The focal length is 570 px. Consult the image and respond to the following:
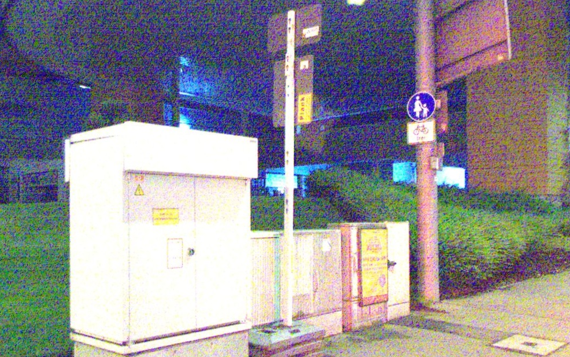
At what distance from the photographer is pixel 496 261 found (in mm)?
11393

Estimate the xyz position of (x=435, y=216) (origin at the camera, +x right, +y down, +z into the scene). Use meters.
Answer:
(2.59, 0.66, 10.73)

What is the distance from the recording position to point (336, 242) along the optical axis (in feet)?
21.2

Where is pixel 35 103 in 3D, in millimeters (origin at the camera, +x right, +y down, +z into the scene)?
(-22798, -6635, 50025)

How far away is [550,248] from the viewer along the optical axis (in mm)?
16306

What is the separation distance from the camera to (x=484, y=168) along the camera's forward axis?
27.6 meters

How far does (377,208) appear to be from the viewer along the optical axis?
1228 centimetres

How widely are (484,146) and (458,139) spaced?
15994 mm

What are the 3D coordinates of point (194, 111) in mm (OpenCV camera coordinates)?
(-10359, -7291, 65105)

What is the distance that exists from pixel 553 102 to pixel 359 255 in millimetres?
22377

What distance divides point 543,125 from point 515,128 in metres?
1.07

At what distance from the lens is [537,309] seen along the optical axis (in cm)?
823

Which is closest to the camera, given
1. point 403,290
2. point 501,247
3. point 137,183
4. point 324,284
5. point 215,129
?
point 137,183

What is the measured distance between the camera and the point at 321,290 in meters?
6.16

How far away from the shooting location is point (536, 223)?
52.1ft

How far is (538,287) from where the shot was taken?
1069 cm

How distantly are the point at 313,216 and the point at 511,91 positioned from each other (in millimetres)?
16741

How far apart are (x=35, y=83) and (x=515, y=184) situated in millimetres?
40219

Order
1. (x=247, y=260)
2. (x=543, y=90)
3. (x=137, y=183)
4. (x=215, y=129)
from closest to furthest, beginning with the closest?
1. (x=137, y=183)
2. (x=215, y=129)
3. (x=247, y=260)
4. (x=543, y=90)

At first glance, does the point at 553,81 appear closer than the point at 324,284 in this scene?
No

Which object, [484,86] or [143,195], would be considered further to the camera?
[484,86]

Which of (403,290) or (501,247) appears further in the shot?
(501,247)

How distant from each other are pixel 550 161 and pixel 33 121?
51.6 metres
